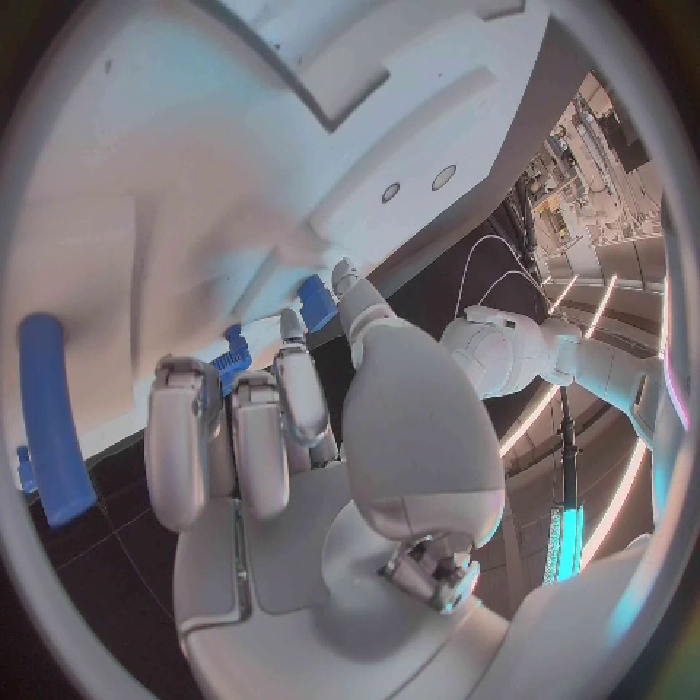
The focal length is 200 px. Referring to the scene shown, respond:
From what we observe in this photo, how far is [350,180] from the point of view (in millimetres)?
77

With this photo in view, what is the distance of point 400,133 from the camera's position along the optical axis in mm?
63

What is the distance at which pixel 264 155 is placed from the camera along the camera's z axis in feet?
0.156

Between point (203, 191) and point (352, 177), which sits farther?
point (352, 177)

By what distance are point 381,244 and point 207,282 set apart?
0.438ft

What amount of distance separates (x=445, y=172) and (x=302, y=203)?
99 millimetres

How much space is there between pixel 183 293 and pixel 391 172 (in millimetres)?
107

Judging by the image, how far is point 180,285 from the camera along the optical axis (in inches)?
2.52

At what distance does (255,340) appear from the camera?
7.25 inches

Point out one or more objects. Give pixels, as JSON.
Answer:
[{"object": "long blue bar", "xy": [50, 417]}]

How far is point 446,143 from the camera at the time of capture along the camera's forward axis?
0.244 feet

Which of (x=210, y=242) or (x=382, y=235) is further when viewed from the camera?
(x=382, y=235)

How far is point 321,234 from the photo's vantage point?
0.093 meters

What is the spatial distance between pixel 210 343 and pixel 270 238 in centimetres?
8.3

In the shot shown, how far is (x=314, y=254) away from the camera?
0.116m

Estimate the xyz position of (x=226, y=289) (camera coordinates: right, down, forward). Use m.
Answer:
(-0.062, -0.025, 0.091)

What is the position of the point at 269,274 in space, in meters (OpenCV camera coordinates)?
(-0.040, -0.032, 0.098)
